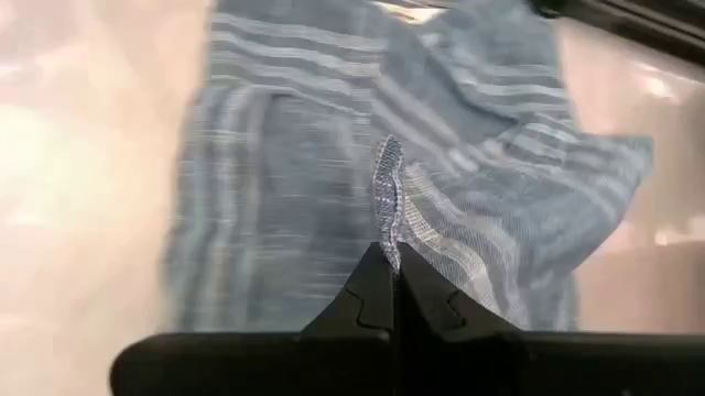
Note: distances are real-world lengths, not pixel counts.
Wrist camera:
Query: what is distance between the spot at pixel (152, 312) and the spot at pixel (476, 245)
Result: 174 mm
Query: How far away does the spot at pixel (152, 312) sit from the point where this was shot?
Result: 176 mm
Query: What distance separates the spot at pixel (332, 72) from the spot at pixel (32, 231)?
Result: 179 mm
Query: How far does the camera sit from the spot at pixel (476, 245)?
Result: 204 mm
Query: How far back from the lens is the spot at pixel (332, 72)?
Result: 220 mm
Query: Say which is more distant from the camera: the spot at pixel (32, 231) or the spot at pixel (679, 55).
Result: The spot at pixel (679, 55)
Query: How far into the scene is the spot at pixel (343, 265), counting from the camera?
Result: 188 mm
